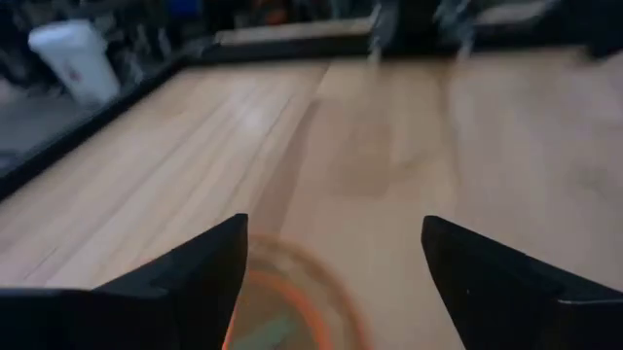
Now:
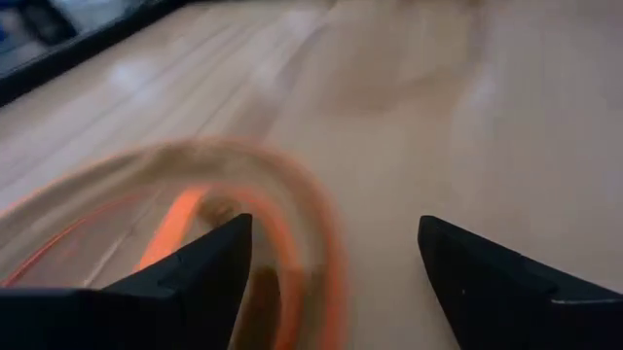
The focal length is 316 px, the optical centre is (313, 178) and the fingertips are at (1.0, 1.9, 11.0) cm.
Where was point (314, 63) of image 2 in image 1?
[314, 142]
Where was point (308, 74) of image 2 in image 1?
[310, 155]
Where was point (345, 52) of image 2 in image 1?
[340, 130]
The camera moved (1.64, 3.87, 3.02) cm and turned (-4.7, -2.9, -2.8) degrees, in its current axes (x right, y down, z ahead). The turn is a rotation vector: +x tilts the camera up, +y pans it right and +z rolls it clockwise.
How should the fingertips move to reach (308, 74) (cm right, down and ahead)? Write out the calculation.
Match in image 1: (310, 155)
Lens distortion: small
Without the rotation = (310, 155) rotated by (4.7, 2.9, 2.8) degrees = (328, 129)
Disparity in y = 129 - 74 = 55 px
Pixels from centre = 129 - 178 = -49 px
Depth = (focal length * move down - pixels from centre * move ahead) / disparity = (316 * 3.87 - (-49) * 3.02) / 55 = (1222.92 - (-147.98)) / 55 = 1370.9 / 55 = 24.9 cm
Right of the camera = (x - centre x) * depth / focal length = (308 - 313) * 24.9 / 316 = -0.4 cm
Down from the camera = (y - centre y) * depth / focal length = (74 - 178) * 24.9 / 316 = -8.2 cm
From the fingertips = (right, down, depth) - fingertips = (-0.4, -8.2, 24.9) - (1.0, 1.9, 11.0) = (-1.4, -10.1, 13.9) cm
Between the fingers? no
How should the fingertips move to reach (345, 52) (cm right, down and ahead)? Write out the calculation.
Match in image 1: (340, 130)
Lens distortion: small
Without the rotation = (340, 130) rotated by (4.7, 2.9, 2.8) degrees = (360, 105)
Disparity in y = 105 - 52 = 53 px
Pixels from centre = 105 - 178 = -73 px
Depth = (focal length * move down - pixels from centre * move ahead) / disparity = (316 * 3.87 - (-73) * 3.02) / 53 = (1222.92 - (-220.46)) / 53 = 1443.38 / 53 = 27.2 cm
Right of the camera = (x - centre x) * depth / focal length = (345 - 313) * 27.2 / 316 = 2.8 cm
Down from the camera = (y - centre y) * depth / focal length = (52 - 178) * 27.2 / 316 = -10.8 cm
From the fingertips = (right, down, depth) - fingertips = (2.8, -10.8, 27.2) - (1.0, 1.9, 11.0) = (1.8, -12.7, 16.2) cm
Between the fingers? no
